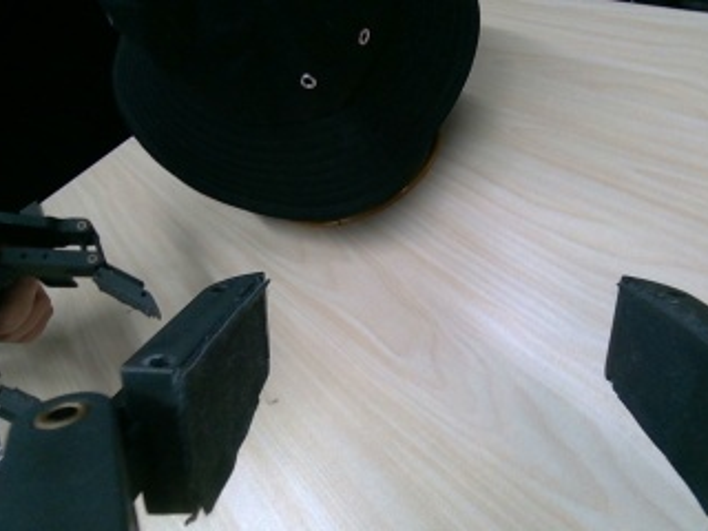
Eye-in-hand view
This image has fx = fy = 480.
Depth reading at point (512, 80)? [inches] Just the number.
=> 15.5
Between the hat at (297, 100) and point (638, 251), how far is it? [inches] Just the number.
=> 8.3
